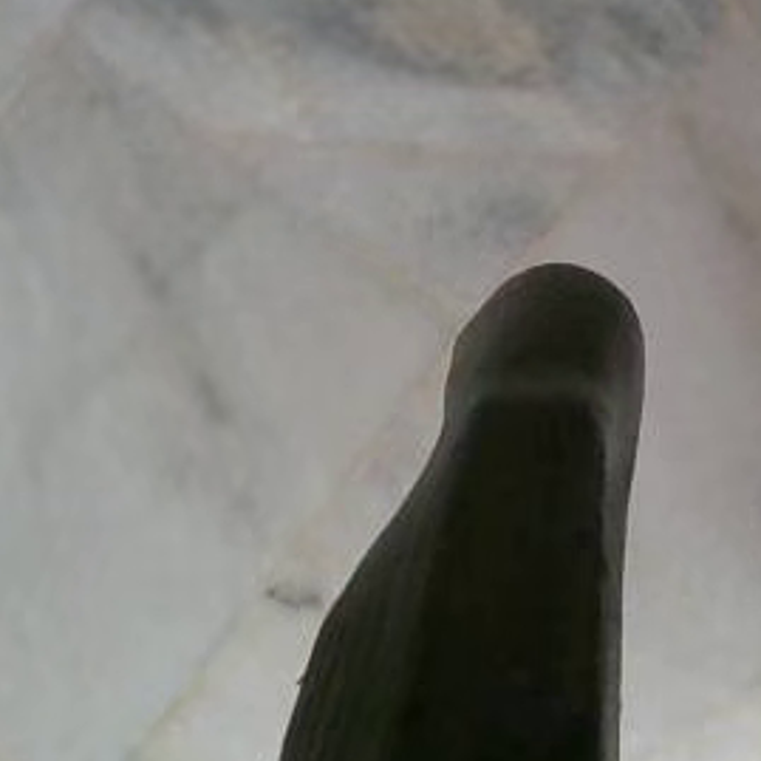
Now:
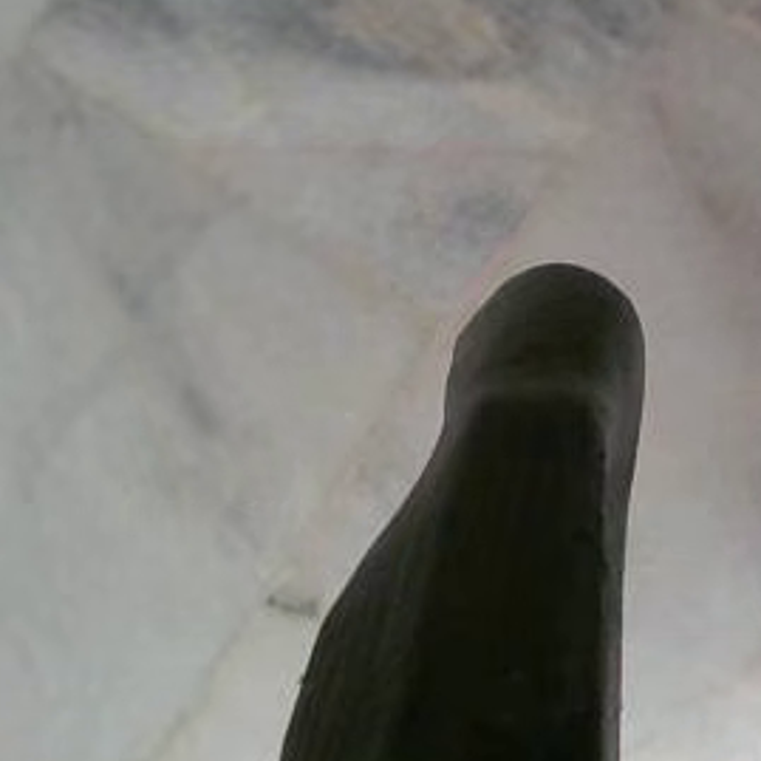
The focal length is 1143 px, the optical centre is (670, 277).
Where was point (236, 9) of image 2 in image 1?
[278, 3]
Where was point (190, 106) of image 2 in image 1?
[227, 94]
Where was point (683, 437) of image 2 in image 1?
[696, 453]
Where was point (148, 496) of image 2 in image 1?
[156, 481]
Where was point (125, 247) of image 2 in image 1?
[152, 231]
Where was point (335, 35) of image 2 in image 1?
[375, 34]
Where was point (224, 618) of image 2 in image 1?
[224, 608]
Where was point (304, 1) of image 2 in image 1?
out of view
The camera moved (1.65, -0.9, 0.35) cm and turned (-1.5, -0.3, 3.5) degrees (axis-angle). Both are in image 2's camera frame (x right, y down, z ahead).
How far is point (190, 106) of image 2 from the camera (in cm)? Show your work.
In image 1: (227, 94)
Lens distortion: small
Corrected for the turn = (227, 94) rotated by (1.5, 0.3, -3.5) degrees = (221, 91)
Shift in x = 221 - 190 = 31 px
Pixels from centre = 221 - 670 = -449 px
Depth = (focal length × move right - pixels from centre × move ahead) / shift = (1143 × 1.65 - (-449) × 0.35) / 31 = (1885.95 - (-157.15)) / 31 = 2043.1 / 31 = 65.9 cm
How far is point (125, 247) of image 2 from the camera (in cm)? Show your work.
In image 1: (152, 231)
Lens distortion: small
Corrected for the turn = (152, 231) rotated by (1.5, 0.3, -3.5) degrees = (156, 233)
Shift in x = 156 - 125 = 31 px
Pixels from centre = 156 - 670 = -514 px
Depth = (focal length × move right - pixels from centre × move ahead) / shift = (1143 × 1.65 - (-514) × 0.35) / 31 = (1885.95 - (-179.9)) / 31 = 2065.85 / 31 = 66.6 cm
